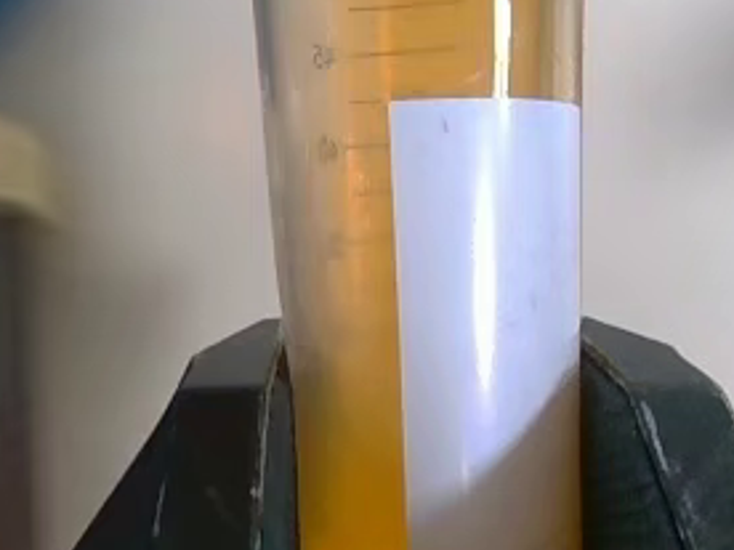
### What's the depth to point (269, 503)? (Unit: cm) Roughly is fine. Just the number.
7

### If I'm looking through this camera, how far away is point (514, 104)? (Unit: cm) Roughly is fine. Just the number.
8

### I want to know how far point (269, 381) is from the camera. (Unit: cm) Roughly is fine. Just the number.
8

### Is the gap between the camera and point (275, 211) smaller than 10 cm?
yes

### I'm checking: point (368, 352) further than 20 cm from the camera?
no

